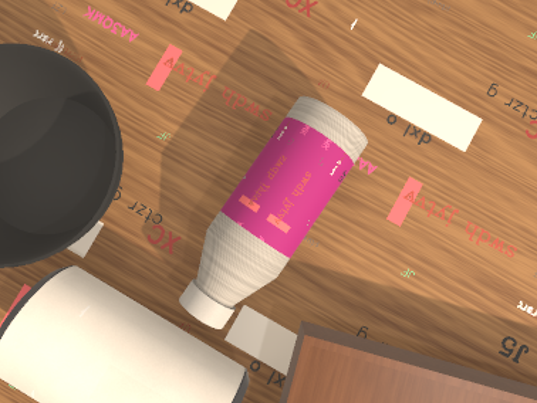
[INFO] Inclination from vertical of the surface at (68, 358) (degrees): 82
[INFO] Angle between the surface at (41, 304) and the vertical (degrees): 57
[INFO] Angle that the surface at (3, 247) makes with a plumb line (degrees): 19
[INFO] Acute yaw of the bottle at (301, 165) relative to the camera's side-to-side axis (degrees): 55
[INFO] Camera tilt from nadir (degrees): 4
